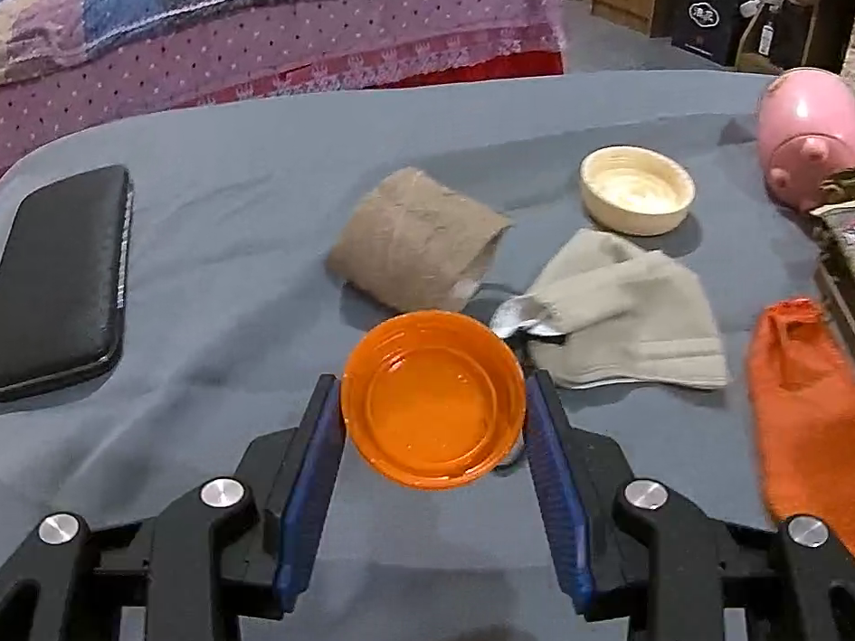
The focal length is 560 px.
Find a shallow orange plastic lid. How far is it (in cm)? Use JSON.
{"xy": [432, 433], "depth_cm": 11.8}
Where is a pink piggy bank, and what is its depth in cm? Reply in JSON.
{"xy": [808, 139], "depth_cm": 25.7}
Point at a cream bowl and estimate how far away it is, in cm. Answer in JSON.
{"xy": [636, 189], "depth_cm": 28.9}
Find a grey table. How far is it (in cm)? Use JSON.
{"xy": [251, 184], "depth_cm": 30.1}
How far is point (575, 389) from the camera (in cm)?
20.1
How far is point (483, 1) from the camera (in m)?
1.10
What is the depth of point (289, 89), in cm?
102.5
